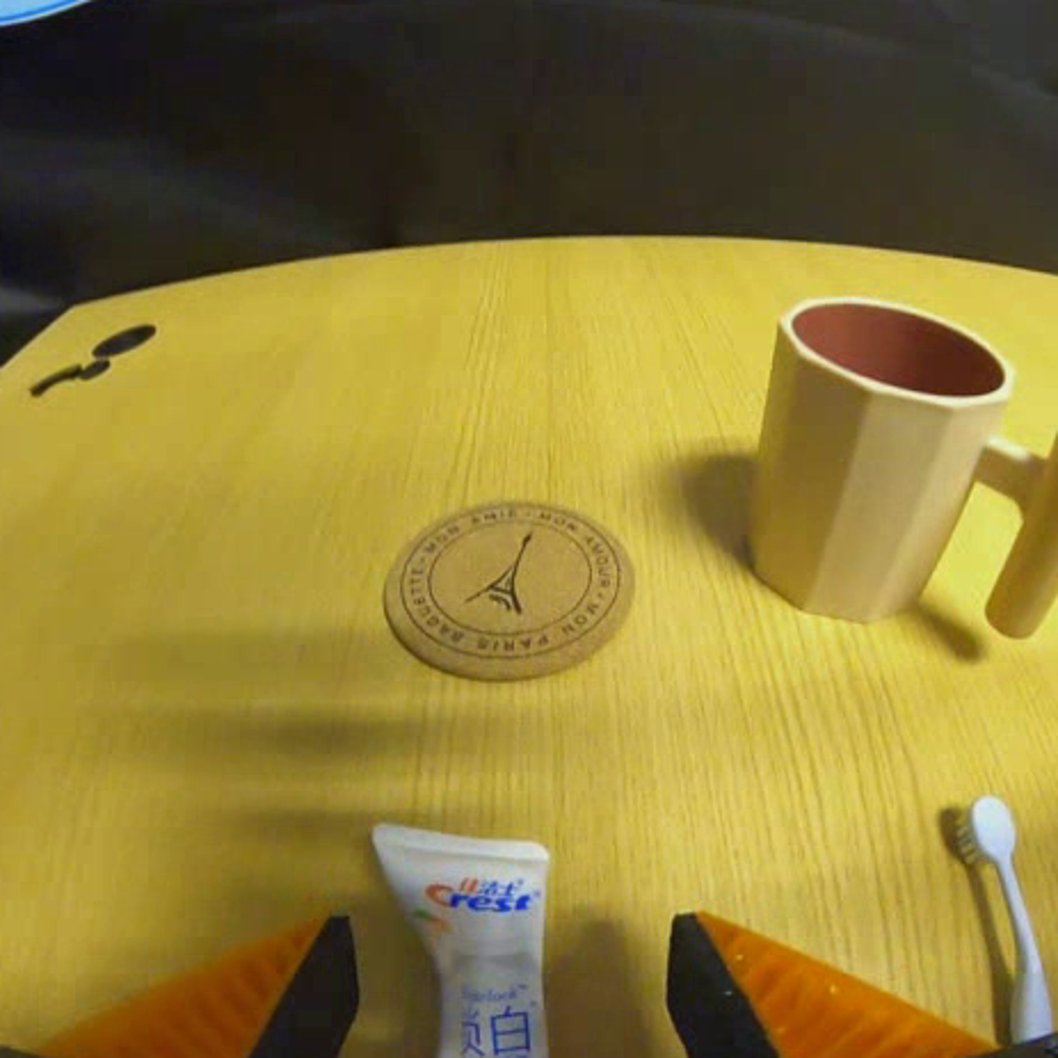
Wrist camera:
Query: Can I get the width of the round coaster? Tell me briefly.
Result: Around 3.6 in, I'd say.
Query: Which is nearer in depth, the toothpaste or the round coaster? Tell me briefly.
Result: Closer: the toothpaste
